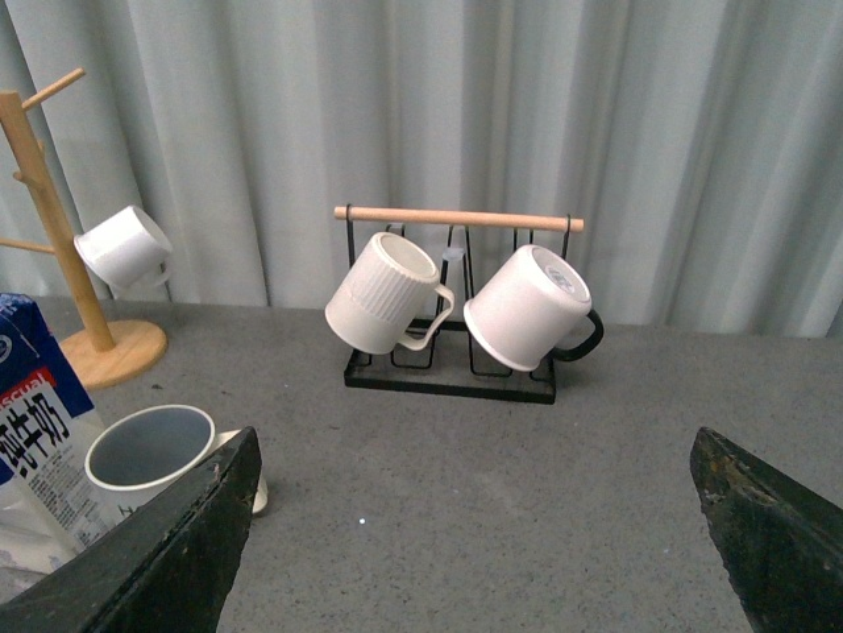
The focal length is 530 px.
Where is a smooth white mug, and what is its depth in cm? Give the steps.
Location: (127, 244)
Endpoints: (95, 273), (163, 234)
Size in the image = sqrt((163 - 95)^2 + (273 - 234)^2) = 78 px
Physical size: about 8.0 cm
Distance from the camera = focal length * physical size / size in the image = 530 * 8.0 / 78 = 54.4 cm
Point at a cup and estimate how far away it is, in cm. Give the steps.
Location: (393, 276)
Endpoints: (361, 350), (425, 253)
Size in the image = sqrt((425 - 361)^2 + (350 - 253)^2) = 116 px
Physical size: about 11.4 cm
Distance from the camera = focal length * physical size / size in the image = 530 * 11.4 / 116 = 52.1 cm
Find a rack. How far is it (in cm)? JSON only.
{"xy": [452, 368], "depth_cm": 59.1}
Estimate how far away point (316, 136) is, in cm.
59.1
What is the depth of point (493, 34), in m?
0.560
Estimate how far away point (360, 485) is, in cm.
44.8
